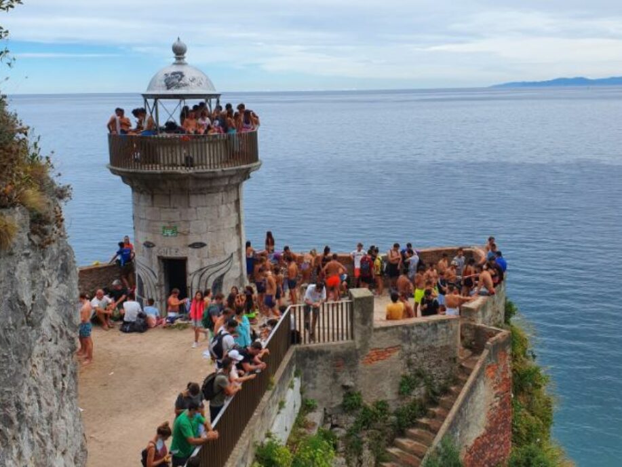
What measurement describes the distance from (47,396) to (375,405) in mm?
9760

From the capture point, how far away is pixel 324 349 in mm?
15531

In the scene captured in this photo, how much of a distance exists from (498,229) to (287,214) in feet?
55.1

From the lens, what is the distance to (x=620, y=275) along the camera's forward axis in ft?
136

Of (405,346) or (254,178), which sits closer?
(405,346)

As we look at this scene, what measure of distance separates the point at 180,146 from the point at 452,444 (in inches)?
358

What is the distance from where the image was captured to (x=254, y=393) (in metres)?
12.1

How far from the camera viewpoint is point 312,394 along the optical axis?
15.7m

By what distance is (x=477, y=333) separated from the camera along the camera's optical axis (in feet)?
57.1

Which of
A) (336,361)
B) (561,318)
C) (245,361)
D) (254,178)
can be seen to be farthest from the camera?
(254,178)

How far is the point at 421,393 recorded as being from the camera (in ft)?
54.7

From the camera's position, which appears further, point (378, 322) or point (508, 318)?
point (508, 318)

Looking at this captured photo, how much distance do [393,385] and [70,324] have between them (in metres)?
9.40

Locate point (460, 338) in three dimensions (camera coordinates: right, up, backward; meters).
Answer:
(3.57, -2.50, -17.47)

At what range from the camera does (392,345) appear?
16155 mm

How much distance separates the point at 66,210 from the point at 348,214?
24.2m

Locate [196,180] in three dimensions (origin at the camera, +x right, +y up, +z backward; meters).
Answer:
(-2.72, 1.25, -17.38)

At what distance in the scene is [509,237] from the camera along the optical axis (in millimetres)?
51150

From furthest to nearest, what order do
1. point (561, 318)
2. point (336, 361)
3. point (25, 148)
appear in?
point (561, 318) > point (336, 361) > point (25, 148)

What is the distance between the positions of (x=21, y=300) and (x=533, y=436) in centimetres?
1590

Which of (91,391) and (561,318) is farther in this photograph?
(561,318)

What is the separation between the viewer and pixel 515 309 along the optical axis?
72.7ft

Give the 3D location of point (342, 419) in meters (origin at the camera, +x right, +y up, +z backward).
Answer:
(0.68, -4.07, -16.05)
